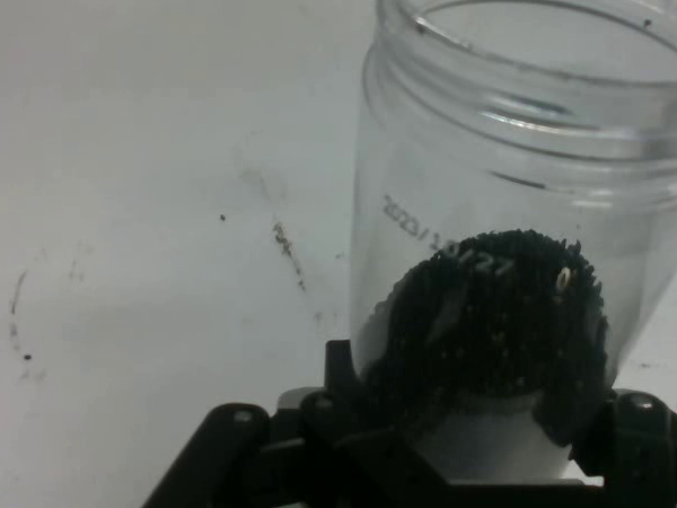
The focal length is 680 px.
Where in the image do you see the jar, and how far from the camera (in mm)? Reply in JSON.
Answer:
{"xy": [513, 194], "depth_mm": 314}

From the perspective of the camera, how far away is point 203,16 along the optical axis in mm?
414

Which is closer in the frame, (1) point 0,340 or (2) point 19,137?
(1) point 0,340

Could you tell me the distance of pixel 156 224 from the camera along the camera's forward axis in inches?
12.48

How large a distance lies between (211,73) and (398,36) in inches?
4.17

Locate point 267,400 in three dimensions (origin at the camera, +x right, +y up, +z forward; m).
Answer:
(-0.027, -0.056, 0.262)

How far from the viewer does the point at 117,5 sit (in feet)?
1.385

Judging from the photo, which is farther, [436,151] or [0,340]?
[436,151]

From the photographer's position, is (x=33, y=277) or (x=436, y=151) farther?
(x=436, y=151)

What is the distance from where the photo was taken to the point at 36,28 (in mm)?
410

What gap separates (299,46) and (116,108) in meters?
0.109

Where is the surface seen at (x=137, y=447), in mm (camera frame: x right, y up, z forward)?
(-74, -71, 253)

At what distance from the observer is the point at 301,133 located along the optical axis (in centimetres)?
35.1

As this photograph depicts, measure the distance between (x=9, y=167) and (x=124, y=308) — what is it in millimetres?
111

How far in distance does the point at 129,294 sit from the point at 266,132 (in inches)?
4.43

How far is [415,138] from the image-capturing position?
331 millimetres

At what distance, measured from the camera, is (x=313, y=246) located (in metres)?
0.307

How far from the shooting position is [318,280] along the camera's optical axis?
296 millimetres
